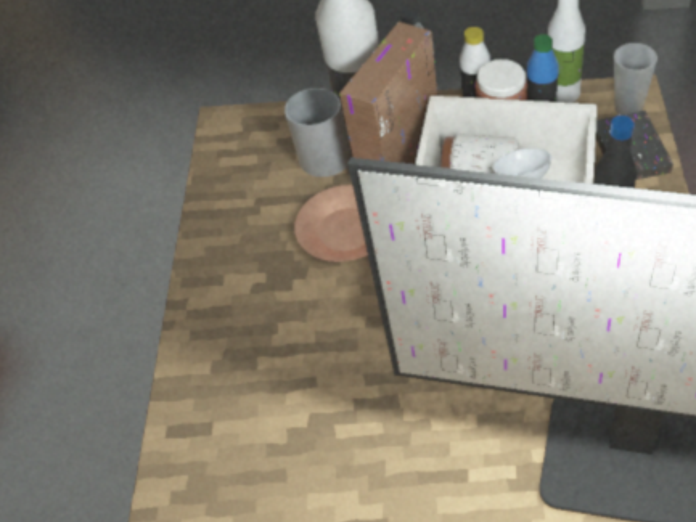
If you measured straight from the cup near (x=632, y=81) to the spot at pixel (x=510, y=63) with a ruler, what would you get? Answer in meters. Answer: 0.20 metres.
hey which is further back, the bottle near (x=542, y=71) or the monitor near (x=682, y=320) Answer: The bottle.
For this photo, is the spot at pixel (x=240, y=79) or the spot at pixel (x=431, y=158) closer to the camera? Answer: The spot at pixel (x=431, y=158).
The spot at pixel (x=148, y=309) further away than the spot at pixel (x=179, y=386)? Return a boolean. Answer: True
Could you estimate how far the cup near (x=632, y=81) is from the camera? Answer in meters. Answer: 1.40 metres.
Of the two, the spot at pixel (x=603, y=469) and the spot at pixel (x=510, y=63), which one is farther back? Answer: The spot at pixel (x=510, y=63).
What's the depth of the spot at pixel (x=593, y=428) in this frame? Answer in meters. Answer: 1.12 metres.
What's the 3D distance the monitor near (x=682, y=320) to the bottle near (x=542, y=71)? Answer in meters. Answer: 0.67 metres.
